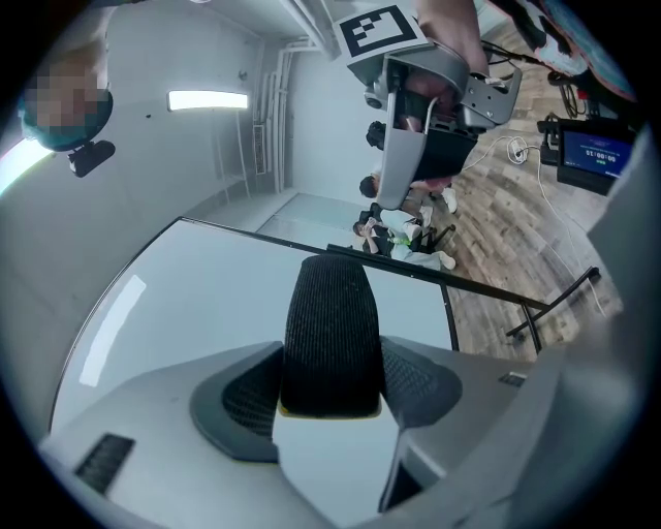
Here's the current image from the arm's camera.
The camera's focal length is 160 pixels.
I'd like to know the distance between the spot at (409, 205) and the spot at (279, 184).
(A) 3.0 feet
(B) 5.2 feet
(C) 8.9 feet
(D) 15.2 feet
C
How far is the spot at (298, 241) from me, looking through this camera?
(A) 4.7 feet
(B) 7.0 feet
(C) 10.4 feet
B
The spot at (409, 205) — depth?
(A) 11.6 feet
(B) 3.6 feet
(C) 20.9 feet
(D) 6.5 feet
D
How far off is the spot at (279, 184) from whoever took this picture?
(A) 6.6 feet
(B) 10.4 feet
B
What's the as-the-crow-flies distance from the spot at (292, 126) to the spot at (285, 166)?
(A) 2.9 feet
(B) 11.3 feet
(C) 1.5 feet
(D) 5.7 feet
A
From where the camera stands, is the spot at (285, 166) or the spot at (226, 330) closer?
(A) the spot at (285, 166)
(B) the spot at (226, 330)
B
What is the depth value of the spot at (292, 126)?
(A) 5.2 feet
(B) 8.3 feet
B
